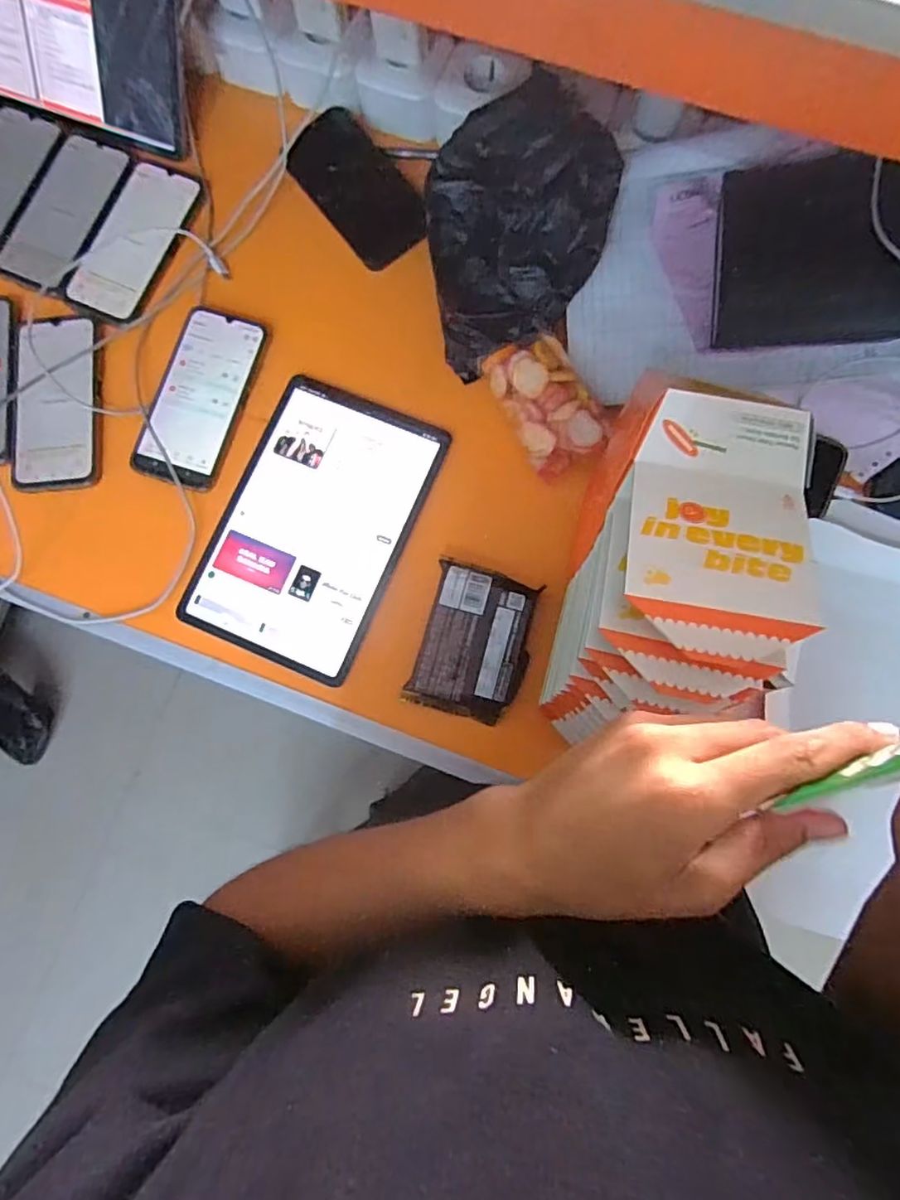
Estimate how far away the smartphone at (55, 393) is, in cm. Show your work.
Edges: (55, 320), (55, 489)
Physical span across the view ≈ 15.7 cm
Span in pixels = 489 − 320 = 169 px
Focal length ≈ 610 px
Distance = focal length × physical span / span in pixels = 610 × 15.7 / 169 = 56.7 cm
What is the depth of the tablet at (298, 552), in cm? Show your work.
Edges: (373, 402), (259, 656)
Physical span across the view ≈ 25.0 cm
Span in pixels = √((373 − 259)² + (656 − 402)²) = 278 px
Distance = focal length × physical span / span in pixels = 610 × 25.0 / 278 = 54.9 cm
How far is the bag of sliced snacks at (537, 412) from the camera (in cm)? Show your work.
Edges: (512, 345), (579, 461)
Physical span across the view ≈ 11.7 cm
Span in pixels = √((579 − 512)² + (461 − 345)²) = 134 px
Distance = focal length × physical span / span in pixels = 610 × 11.7 / 134 = 53.3 cm
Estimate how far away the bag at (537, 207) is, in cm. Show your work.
Edges: (591, 114), (446, 362)
Physical span across the view ≈ 24.9 cm
Span in pixels = √((591 − 446)² + (362 − 114)²) = 287 px
Distance = focal length × physical span / span in pixels = 610 × 24.9 / 287 = 52.9 cm
